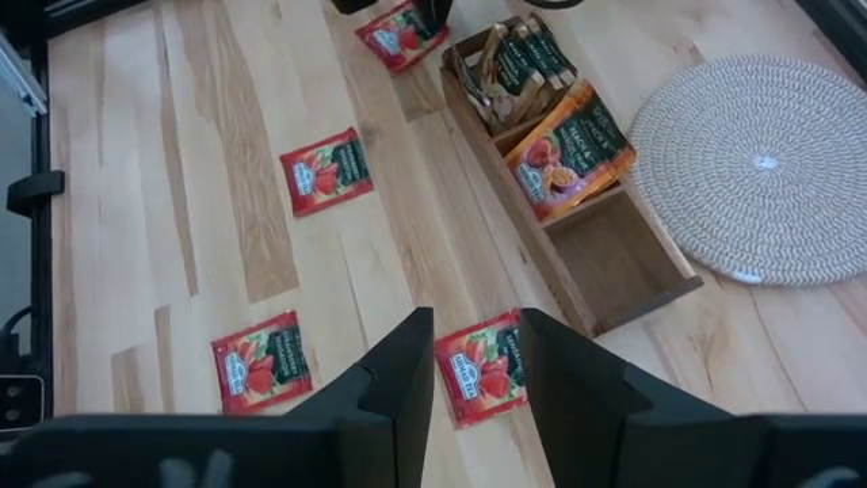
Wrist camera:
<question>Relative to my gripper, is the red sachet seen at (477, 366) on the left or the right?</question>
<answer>right</answer>
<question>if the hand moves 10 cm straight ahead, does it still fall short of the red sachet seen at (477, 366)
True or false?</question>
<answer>true</answer>
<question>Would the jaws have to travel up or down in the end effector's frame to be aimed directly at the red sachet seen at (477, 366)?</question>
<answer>down</answer>
